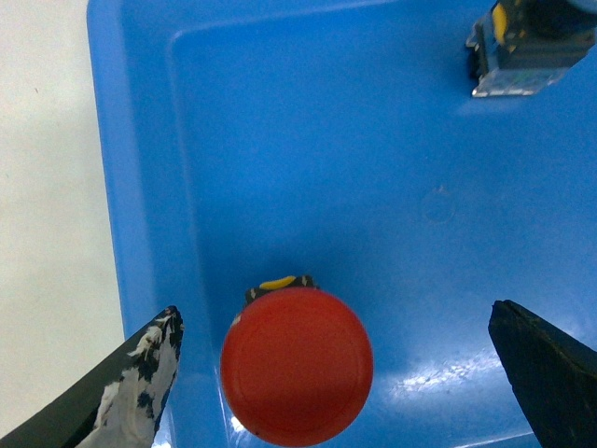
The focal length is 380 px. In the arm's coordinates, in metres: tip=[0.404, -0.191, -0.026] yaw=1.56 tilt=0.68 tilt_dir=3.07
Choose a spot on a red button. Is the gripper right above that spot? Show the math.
Red button: at (297, 367)
Spot straight below the gripper: (340, 318)
Error right in the picture ≈ -0.012 m
Error up in the picture ≈ -0.011 m
Picture right, in the arm's axes = (cos(yaw), sin(yaw)) = (cos(1.56), sin(1.56)) = (0.011, 1.000)
Picture up, in the arm's axes = (-sin(yaw), cos(yaw)) = (-1.000, 0.011)
Move = error right · picture right + error up · picture up = -0.012 · (0.011, 1.000) + (-0.011) · (-1.000, 0.011) = (0.011, -0.012) m
Target = tip + move = (0.404, -0.191) + (0.011, -0.012) = (0.415, -0.203) m
Distance to move = √(0.011² + (-0.012)²) = 0.016 m
Lined up (within 0.02 m)? 0.016 < 0.02, so yes
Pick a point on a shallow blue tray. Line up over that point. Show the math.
Shallow blue tray: at (308, 140)
Spot straight below the gripper: (340, 318)
Error right in the picture ≈ -0.004 m
Error up in the picture ≈ 0.079 m
Picture right, in the arm's axes = (cos(yaw), sin(yaw)) = (cos(1.56), sin(1.56)) = (0.011, 1.000)
Picture up, in the arm's axes = (-sin(yaw), cos(yaw)) = (-1.000, 0.011)
Move = error right · picture right + error up · picture up = -0.004 · (0.011, 1.000) + 0.079 · (-1.000, 0.011) = (-0.079, -0.003) m
Target = tip + move = (0.404, -0.191) + (-0.079, -0.003) = (0.325, -0.194) m
Distance to move = √((-0.079)² + (-0.003)²) = 0.079 m
Lined up before the move (within 0.02 m)? 0.079 ≥ 0.02, so no
